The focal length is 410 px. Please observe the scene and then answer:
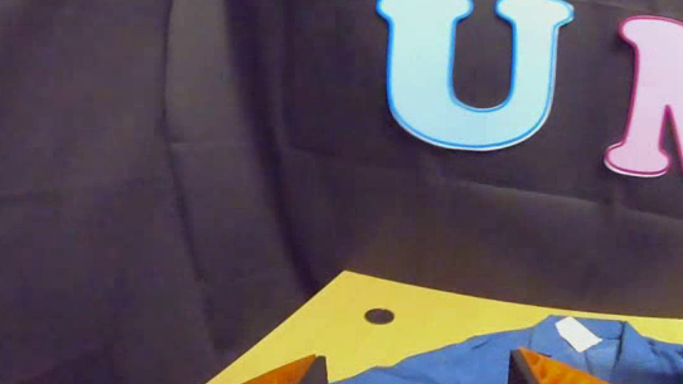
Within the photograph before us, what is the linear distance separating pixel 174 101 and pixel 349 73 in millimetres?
368

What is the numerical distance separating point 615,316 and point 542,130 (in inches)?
17.37

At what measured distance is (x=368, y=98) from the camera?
71.0 centimetres

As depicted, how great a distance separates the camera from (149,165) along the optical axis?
75.3 centimetres

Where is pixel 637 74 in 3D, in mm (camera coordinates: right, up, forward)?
(460, 216, 487)

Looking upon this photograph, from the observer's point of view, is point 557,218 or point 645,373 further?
point 557,218

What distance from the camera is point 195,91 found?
777 millimetres

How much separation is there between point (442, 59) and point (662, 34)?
38.0 cm

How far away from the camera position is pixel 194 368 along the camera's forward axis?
79.5cm

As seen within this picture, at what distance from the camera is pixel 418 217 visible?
2.438 feet

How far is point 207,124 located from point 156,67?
6.96 inches

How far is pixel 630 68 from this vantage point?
49.5 centimetres

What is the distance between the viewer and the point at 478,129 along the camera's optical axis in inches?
24.98

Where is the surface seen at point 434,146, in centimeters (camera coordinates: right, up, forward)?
(16.1, 9.1, 68.6)

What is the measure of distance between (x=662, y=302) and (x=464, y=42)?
65.2 cm

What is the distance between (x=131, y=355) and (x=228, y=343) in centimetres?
26.3

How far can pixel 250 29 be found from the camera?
0.767m

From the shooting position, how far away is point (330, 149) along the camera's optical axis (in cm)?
77.9

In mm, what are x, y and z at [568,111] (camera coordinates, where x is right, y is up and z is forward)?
(364, 151, 564)

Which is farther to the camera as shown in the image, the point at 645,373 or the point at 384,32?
the point at 384,32

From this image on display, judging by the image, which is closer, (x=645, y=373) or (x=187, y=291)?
(x=645, y=373)
